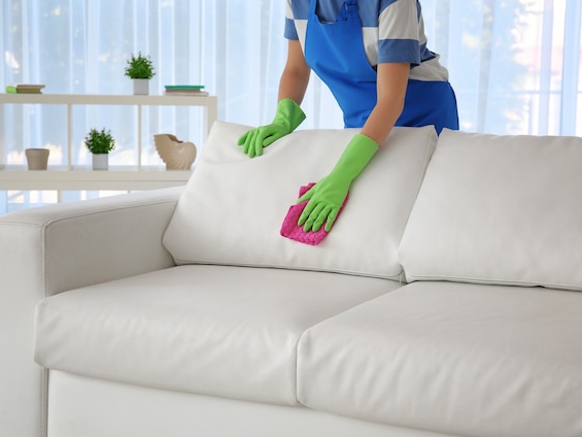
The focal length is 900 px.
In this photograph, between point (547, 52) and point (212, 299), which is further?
point (547, 52)

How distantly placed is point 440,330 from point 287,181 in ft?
2.36

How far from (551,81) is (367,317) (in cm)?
330

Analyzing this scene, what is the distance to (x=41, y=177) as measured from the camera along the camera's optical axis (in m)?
3.58

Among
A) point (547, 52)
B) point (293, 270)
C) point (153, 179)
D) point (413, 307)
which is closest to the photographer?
point (413, 307)

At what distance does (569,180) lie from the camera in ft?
5.79

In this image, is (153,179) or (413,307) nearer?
(413,307)

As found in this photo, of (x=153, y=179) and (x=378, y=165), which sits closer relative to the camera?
(x=378, y=165)

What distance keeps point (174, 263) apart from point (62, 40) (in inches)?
113

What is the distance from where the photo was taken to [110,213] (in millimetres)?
1899

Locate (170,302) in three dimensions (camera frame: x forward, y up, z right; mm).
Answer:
(1628, -151, -217)

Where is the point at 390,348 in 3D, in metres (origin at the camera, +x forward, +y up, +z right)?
(1.38, -0.20, 0.15)

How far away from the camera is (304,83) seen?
7.91ft

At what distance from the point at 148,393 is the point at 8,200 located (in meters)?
3.42

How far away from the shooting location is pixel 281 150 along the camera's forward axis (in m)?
2.09

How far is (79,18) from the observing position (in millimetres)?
4604

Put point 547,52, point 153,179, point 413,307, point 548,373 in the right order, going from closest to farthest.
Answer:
point 548,373
point 413,307
point 153,179
point 547,52

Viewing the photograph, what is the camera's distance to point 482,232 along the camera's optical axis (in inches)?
69.5

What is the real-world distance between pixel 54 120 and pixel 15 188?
1.17 m

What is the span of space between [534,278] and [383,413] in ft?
1.64

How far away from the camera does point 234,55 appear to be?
15.1ft

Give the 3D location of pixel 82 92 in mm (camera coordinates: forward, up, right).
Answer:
(4639, 647, -1066)

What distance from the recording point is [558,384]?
1247 mm
